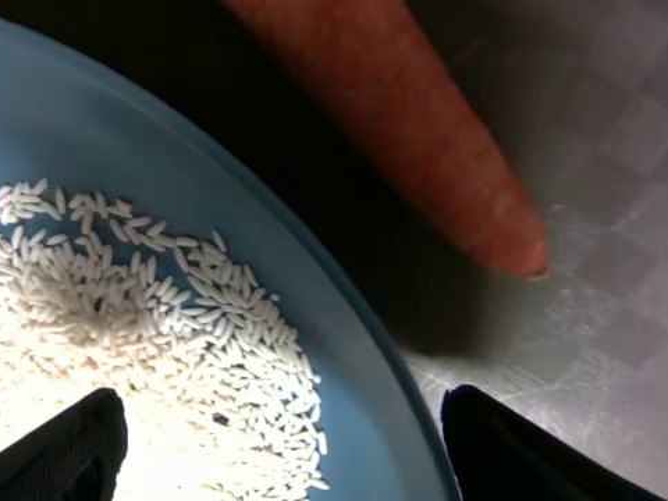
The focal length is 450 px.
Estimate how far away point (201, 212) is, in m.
0.11
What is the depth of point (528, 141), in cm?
9.4
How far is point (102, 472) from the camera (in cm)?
8.9
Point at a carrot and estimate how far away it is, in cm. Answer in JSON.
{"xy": [352, 48], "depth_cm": 7.7}
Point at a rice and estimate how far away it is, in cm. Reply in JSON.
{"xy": [21, 320], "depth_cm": 12.4}
